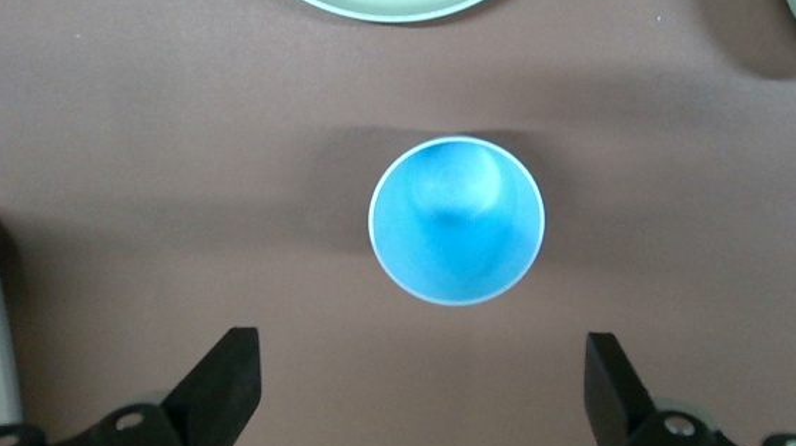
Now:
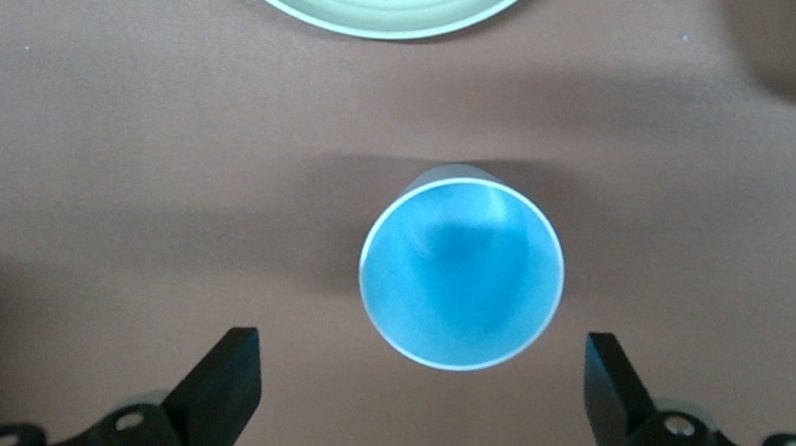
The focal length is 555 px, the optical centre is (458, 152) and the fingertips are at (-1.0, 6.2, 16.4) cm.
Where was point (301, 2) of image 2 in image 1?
out of view
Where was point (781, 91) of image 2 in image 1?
[747, 66]
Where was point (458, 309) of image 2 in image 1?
[457, 259]
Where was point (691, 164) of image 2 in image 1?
[667, 133]
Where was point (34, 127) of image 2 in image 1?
[84, 106]
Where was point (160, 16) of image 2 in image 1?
[192, 6]
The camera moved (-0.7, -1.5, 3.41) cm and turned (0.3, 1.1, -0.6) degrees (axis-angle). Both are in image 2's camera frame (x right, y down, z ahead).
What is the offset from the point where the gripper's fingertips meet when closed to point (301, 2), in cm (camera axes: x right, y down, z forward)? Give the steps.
Match in image 1: out of view, so can't triangulate
Estimated depth: about 25.1 cm
Right of the camera = (x - centre x) * depth / focal length = (301 - 458) * 25.1 / 555 = -7.1 cm
Down from the camera = (y - centre y) * depth / focal length = (2 - 152) * 25.1 / 555 = -6.8 cm
Offset = (right, down, depth) - fingertips = (-7.1, -6.8, 25.1) - (-1.0, 6.2, 16.4) = (-6.1, -13.0, 8.7) cm
Between the fingers? no
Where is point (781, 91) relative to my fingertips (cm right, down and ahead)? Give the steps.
Match in image 1: (747, 66)
Lens distortion: small
Corrected for the turn = (747, 66) rotated by (-0.3, -1.1, 0.6) degrees = (734, 73)
Disparity in x = 734 - 781 = -47 px
Pixels from centre = 734 - 458 = 276 px
Depth = (focal length * move right - pixels from centre * move ahead) / disparity = (555 * (-0.7) - 276 * 3.41) / (-47) = (-388.5 - 941.16) / (-47) = -1329.66 / (-47) = 28.3 cm
Right of the camera: about 16.6 cm
Down from the camera: about -3.2 cm
Offset = (right, down, depth) - fingertips = (16.6, -3.2, 28.3) - (-1.0, 6.2, 16.4) = (17.6, -9.4, 11.9) cm
Between the fingers? no
